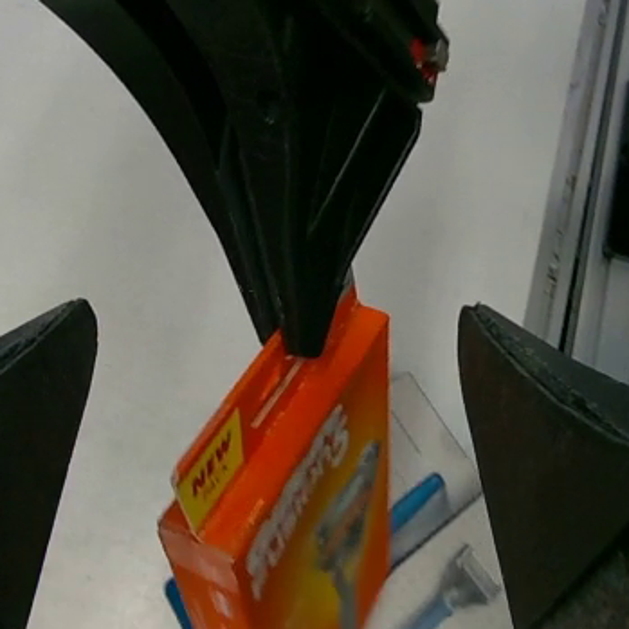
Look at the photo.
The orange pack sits 77 millimeters from the gripper's fingertips.
